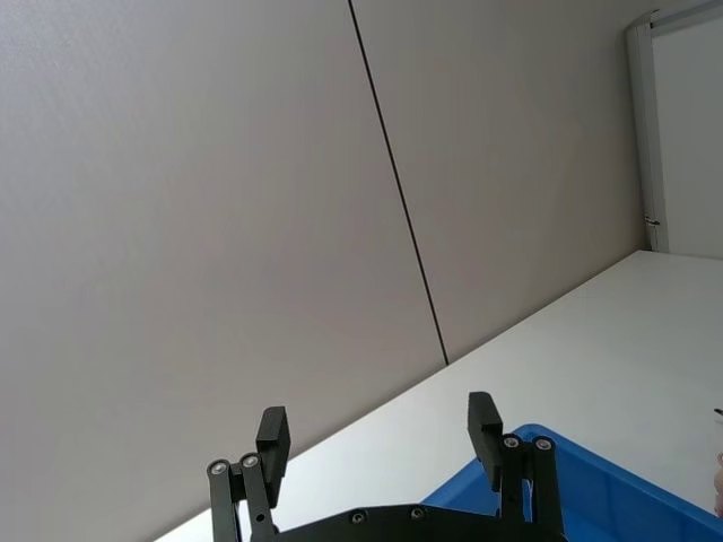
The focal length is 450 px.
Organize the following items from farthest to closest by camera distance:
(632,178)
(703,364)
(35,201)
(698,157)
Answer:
(632,178), (698,157), (703,364), (35,201)

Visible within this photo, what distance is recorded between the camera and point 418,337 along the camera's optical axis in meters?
0.59

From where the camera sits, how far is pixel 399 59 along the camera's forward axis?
516mm

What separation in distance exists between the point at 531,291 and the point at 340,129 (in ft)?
1.24

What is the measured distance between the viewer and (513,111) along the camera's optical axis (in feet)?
1.97

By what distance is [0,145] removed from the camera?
36.7 centimetres

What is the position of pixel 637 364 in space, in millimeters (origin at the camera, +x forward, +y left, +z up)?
(499, -310, -113)

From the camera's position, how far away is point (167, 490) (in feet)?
1.51

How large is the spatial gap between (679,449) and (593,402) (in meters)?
0.09

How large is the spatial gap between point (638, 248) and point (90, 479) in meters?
0.84

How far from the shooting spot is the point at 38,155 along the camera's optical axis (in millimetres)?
379

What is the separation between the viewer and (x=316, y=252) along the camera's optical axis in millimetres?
506

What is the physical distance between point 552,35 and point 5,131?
0.64 metres

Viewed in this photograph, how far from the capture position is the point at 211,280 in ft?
1.50

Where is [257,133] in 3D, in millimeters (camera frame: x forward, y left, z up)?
(458, 110, 135)

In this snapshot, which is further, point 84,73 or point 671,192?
point 671,192

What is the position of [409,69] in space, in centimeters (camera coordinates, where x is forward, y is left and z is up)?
(52.4, -5.4, 23.0)

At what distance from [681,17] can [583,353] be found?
457 mm

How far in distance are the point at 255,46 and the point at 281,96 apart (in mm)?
53

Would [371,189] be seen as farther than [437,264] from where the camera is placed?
No

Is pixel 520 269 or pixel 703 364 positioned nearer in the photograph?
pixel 703 364

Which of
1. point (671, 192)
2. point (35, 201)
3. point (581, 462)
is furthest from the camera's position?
point (671, 192)

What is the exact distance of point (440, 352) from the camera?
0.61 metres
